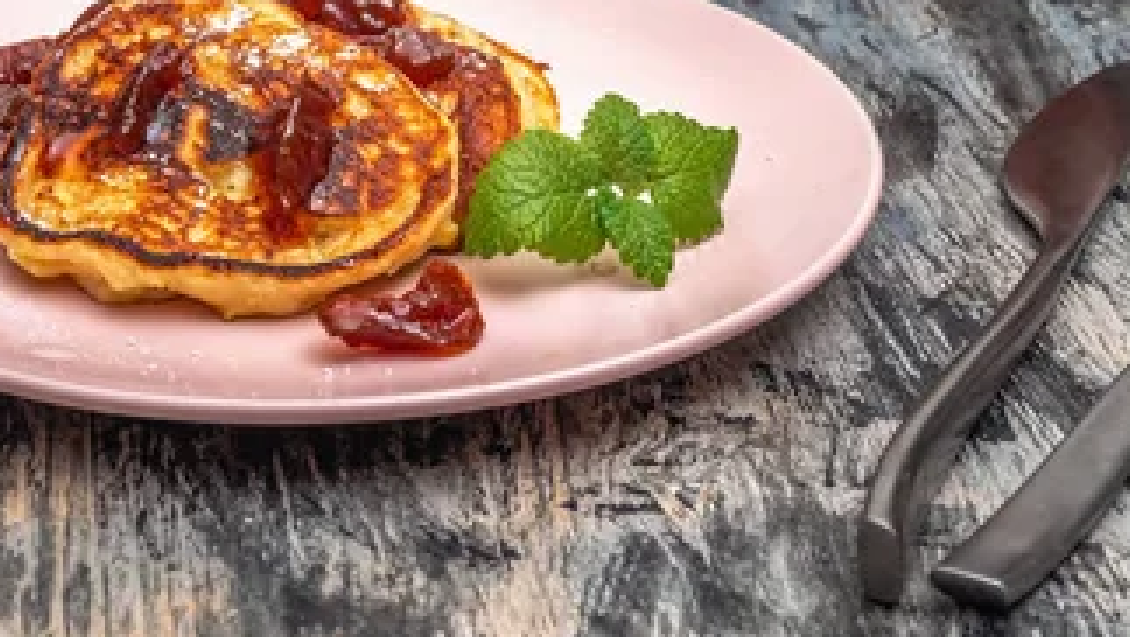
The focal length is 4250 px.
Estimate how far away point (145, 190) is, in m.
0.690
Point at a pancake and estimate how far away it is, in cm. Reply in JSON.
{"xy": [222, 155], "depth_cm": 69.5}
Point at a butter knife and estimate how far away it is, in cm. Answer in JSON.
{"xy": [1058, 215], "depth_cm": 73.6}
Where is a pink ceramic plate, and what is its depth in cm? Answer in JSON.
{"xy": [295, 355], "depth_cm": 66.9}
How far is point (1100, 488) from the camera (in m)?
0.650
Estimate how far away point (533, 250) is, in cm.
69.0
